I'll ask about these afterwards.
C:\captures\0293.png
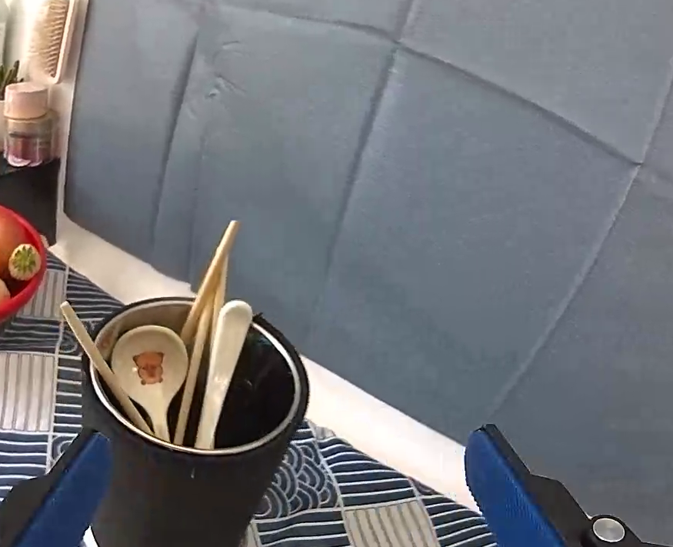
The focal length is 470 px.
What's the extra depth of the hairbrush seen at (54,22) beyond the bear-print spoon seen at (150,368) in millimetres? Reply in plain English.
The depth offset of the hairbrush seen at (54,22) relative to the bear-print spoon seen at (150,368) is 199 millimeters.
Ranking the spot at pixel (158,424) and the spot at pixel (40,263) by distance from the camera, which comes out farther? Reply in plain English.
Given the spot at pixel (158,424) and the spot at pixel (40,263), the farther one from the lens is the spot at pixel (40,263).
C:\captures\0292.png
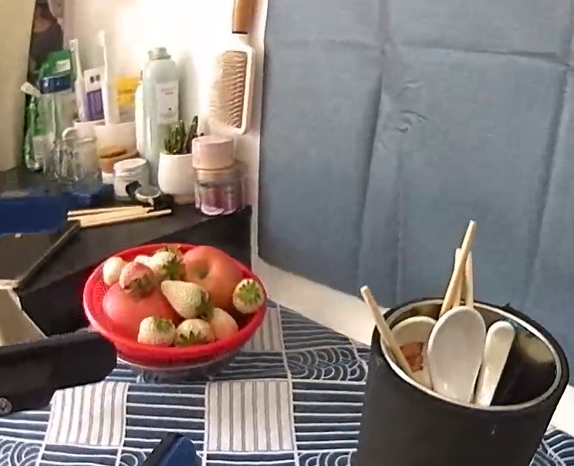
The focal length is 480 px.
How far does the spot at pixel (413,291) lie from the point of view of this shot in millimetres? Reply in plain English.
The spot at pixel (413,291) appears at a camera distance of 526 millimeters.
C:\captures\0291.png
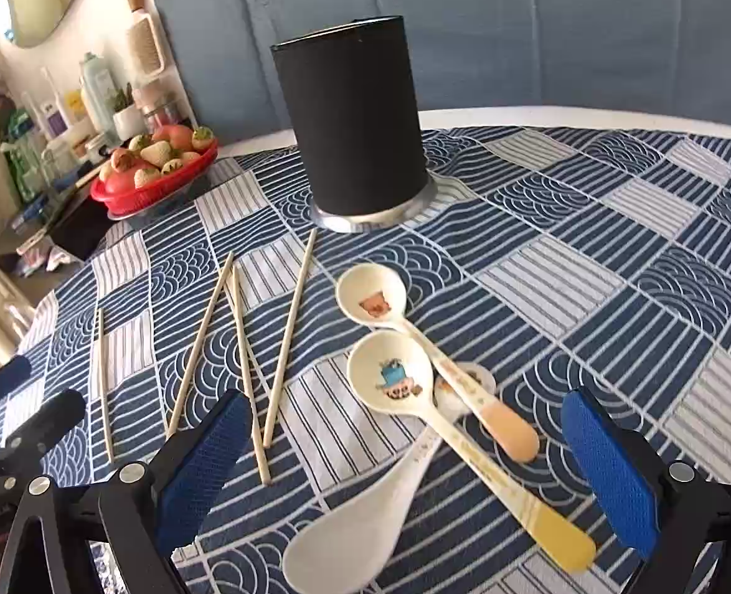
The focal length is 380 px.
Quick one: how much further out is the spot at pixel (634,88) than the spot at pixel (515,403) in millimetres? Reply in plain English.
How much farther the spot at pixel (634,88) is than the spot at pixel (515,403) from the camera: 190 millimeters.
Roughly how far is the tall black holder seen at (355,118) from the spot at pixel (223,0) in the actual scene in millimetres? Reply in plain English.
The distance from the tall black holder seen at (355,118) to the spot at pixel (223,0) is 433 millimeters.
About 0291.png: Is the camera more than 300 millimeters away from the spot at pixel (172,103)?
Yes.
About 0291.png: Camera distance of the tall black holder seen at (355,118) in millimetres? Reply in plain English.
The distance between the lens and the tall black holder seen at (355,118) is 256 millimeters.
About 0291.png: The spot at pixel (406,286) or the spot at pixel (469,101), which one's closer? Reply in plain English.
Of the spot at pixel (469,101) and the spot at pixel (406,286), the shallower in depth is the spot at pixel (406,286).
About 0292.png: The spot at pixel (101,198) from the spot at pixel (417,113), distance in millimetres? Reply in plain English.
The 3D distance between the spot at pixel (101,198) and the spot at pixel (417,113) comes to 497 millimeters.
